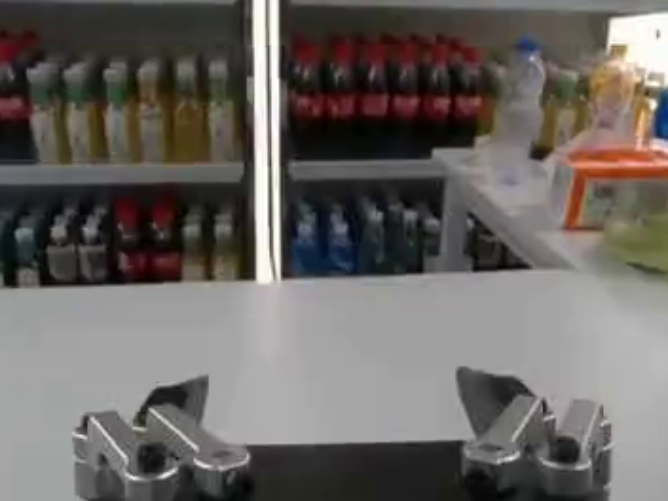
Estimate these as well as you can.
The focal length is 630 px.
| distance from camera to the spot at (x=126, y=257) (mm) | 1373 |
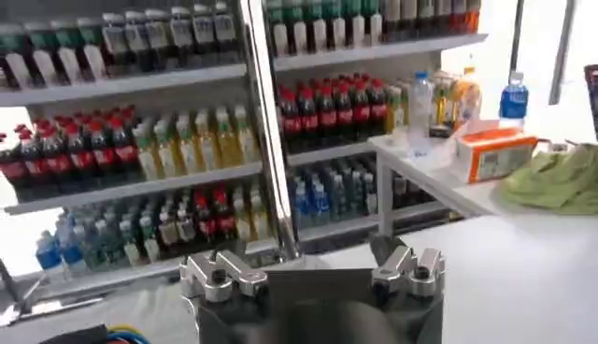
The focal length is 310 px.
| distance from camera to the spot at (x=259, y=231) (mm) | 1263 |
